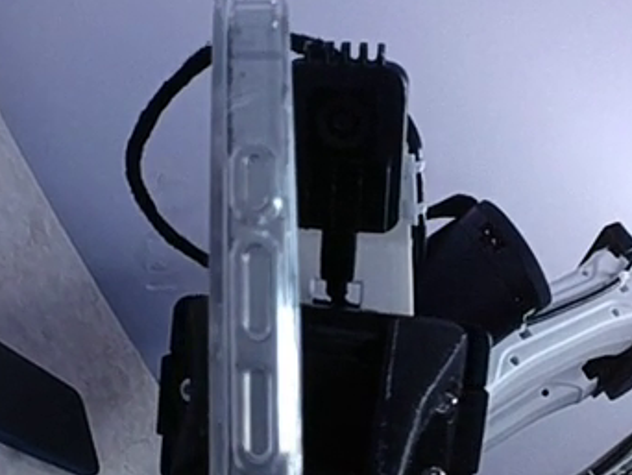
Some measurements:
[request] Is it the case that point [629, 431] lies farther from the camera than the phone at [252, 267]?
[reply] yes
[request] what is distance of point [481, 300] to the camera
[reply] 27.2 centimetres
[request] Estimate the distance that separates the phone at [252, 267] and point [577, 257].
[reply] 72.2 centimetres
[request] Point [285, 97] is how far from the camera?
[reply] 8.1 centimetres
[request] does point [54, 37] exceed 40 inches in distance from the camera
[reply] no
